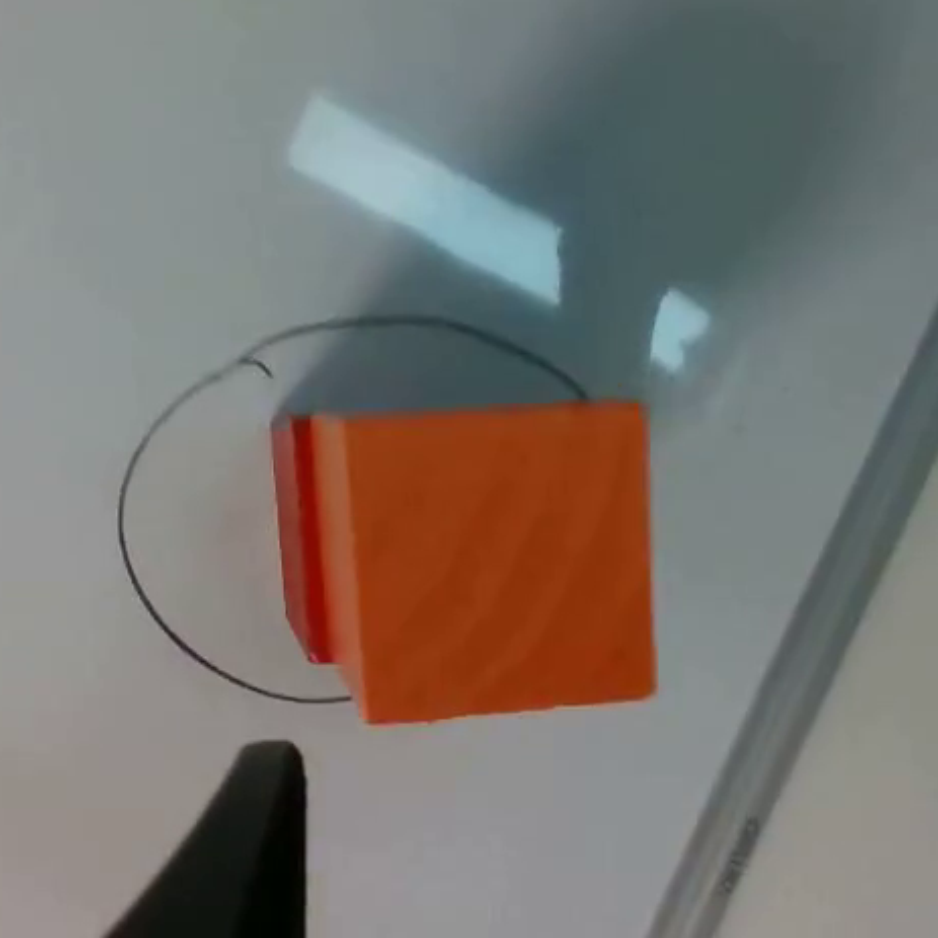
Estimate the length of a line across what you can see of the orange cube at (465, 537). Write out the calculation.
Physical size ≈ 4.9 cm
Edges: (459, 412), (475, 713)
Size in pixels = √((475 - 459)² + (713 - 412)²) = 301 px
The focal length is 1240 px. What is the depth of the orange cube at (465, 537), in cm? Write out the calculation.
Depth = focal length · physical size / size in pixels = 1240 · 4.9 / 301 = 20.2 cm
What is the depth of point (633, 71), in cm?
29.5
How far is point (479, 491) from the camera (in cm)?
19.7
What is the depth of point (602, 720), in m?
0.312
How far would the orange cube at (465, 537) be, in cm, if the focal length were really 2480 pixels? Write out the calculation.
Depth = focal length · physical size / size in pixels = 2480 · 4.9 / 301 = 40.4 cm
